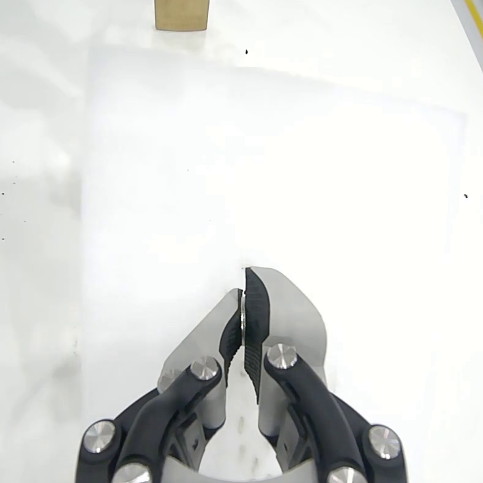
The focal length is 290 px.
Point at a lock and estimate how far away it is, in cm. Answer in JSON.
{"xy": [181, 10], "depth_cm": 22.9}
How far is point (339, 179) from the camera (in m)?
0.244
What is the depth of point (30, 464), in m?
0.159
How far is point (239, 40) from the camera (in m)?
0.261
